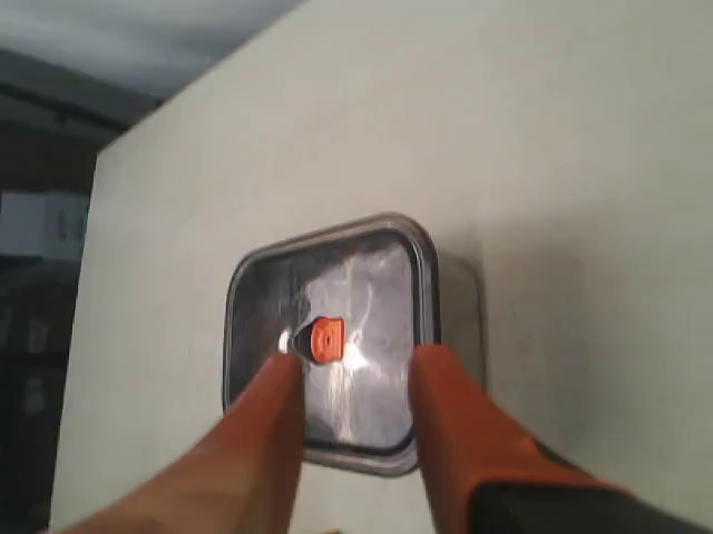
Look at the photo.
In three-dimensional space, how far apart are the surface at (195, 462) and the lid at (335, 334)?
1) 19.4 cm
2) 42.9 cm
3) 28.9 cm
3
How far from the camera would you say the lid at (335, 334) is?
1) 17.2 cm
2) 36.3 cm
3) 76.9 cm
2
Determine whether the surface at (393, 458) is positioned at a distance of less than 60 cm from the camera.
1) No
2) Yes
2
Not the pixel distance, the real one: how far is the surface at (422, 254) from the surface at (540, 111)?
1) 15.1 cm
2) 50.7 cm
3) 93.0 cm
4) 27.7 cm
1
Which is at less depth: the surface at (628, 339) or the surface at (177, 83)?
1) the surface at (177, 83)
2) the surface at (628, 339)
2
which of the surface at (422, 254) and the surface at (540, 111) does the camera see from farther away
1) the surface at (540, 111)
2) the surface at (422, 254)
1
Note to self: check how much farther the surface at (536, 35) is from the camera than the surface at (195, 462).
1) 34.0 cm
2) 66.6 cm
1
